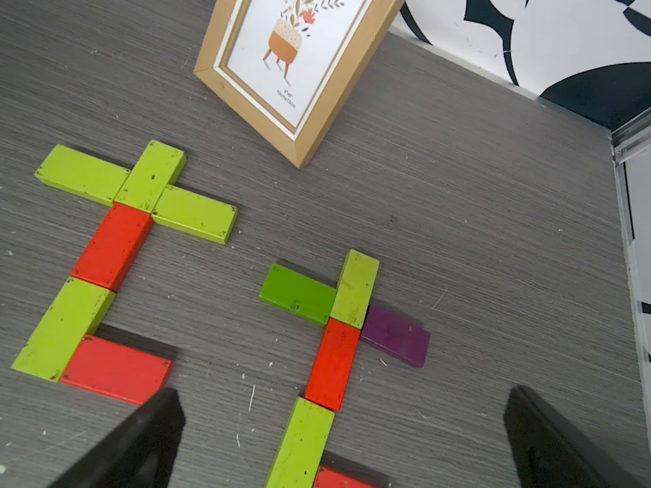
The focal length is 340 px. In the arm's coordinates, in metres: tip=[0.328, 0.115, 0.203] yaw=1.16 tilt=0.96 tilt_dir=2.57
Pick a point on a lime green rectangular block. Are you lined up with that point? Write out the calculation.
Lime green rectangular block: at (289, 485)
Going straight down, the gripper lands at: (297, 399)
Offset right in the image ≈ -0.001 m
Offset up in the image ≈ -0.047 m
Image right, in the arm's axes = (cos(yaw), sin(yaw)) = (cos(1.16), sin(1.16)) = (0.399, 0.917)
Image up, in the arm's axes = (-sin(yaw), cos(yaw)) = (-0.917, 0.399)
Move = offset right × image right + offset up × image up = -0.001 × (0.399, 0.917) + (-0.047) × (-0.917, 0.399) = (0.043, -0.020) m
New position = tip + move = (0.328, 0.115) + (0.043, -0.020) = (0.371, 0.095) m
Length of the move = √(0.043² + (-0.020)²) = 0.047 m
Lined up (within 0.02 m)? 0.047 ≥ 0.02, so no
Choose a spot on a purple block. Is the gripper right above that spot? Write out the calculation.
Purple block: at (396, 336)
Going straight down, the gripper lands at: (297, 399)
Offset right in the image ≈ 0.079 m
Offset up in the image ≈ 0.045 m
Image right, in the arm's axes = (cos(yaw), sin(yaw)) = (cos(1.16), sin(1.16)) = (0.399, 0.917)
Image up, in the arm's axes = (-sin(yaw), cos(yaw)) = (-0.917, 0.399)
Move = offset right × image right + offset up × image up = 0.079 × (0.399, 0.917) + 0.045 × (-0.917, 0.399) = (-0.010, 0.090) m
New position = tip + move = (0.328, 0.115) + (-0.010, 0.090) = (0.318, 0.205) m
Length of the move = √((-0.010)² + 0.090²) = 0.091 m
Lined up (within 0.02 m)? 0.091 ≥ 0.02, so no
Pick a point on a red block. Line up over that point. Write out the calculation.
Red block: at (111, 369)
Going straight down, the gripper lands at: (297, 399)
Offset right in the image ≈ -0.127 m
Offset up in the image ≈ 0.016 m
Image right, in the arm's axes = (cos(yaw), sin(yaw)) = (cos(1.16), sin(1.16)) = (0.399, 0.917)
Image up, in the arm's axes = (-sin(yaw), cos(yaw)) = (-0.917, 0.399)
Move = offset right × image right + offset up × image up = -0.127 × (0.399, 0.917) + 0.016 × (-0.917, 0.399) = (-0.065, -0.110) m
New position = tip + move = (0.328, 0.115) + (-0.065, -0.110) = (0.263, 0.005) m
Length of the move = √((-0.065)² + (-0.110)²) = 0.128 m
Lined up before moving (within 0.02 m)? 0.128 ≥ 0.02, so no
